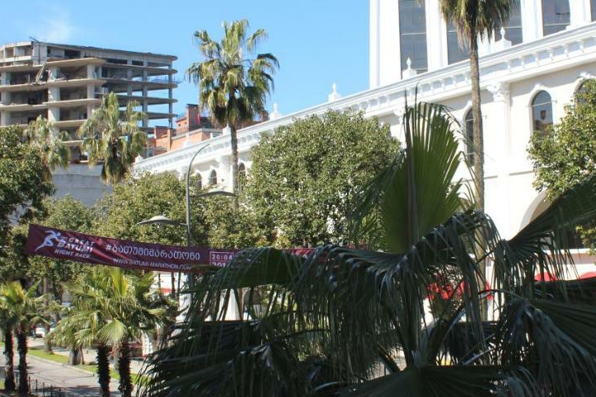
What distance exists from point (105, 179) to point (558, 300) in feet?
145

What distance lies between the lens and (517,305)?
4.73 metres

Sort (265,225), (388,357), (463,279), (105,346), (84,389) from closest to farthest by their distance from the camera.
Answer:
(463,279) → (388,357) → (105,346) → (265,225) → (84,389)

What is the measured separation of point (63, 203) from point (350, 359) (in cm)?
5224

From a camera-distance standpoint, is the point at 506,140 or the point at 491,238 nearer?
the point at 491,238

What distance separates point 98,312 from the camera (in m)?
21.2

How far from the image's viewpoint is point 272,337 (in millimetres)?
5186

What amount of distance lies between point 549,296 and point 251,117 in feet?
100

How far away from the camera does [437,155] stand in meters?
5.78

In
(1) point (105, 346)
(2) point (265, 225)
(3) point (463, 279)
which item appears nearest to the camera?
(3) point (463, 279)

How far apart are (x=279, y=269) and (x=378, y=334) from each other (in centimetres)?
84

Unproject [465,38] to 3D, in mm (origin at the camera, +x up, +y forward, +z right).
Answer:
(4982, 24462, 5202)

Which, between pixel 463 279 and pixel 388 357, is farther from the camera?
pixel 388 357

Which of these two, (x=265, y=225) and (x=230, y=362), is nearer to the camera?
(x=230, y=362)

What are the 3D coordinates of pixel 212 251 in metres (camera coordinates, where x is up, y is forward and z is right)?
(-1.25, 18.88, -1.99)

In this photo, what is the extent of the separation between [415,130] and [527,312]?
5.21ft

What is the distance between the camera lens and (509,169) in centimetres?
3139

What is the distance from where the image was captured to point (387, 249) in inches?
235

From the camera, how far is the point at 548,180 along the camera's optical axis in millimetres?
16934

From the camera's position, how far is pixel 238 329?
5358 millimetres

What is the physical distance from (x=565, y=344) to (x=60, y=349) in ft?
179

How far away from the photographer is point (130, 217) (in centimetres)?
3908

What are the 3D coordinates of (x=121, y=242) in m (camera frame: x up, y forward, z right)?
(-0.89, 16.46, -3.56)
